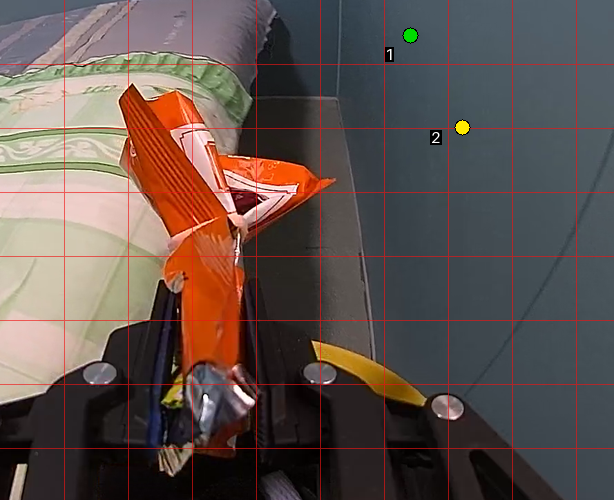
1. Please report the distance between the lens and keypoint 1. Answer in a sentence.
The distance from the camera to keypoint 1 comes out to 64.6 cm.
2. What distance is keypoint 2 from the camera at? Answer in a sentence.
The z-distance from the camera to keypoint 2 is 47.0 cm.
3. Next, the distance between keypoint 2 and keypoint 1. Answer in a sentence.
The direct distance between keypoint 2 and keypoint 1 works out to 27.7 cm.
